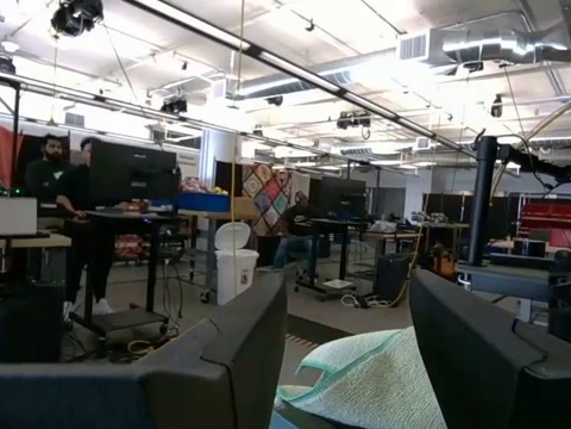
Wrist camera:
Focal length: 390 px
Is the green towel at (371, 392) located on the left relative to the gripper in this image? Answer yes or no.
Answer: no
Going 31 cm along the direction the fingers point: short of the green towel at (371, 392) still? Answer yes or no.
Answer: no
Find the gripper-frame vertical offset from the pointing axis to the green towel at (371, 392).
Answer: down 17.1 cm
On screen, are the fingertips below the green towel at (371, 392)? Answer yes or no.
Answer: no
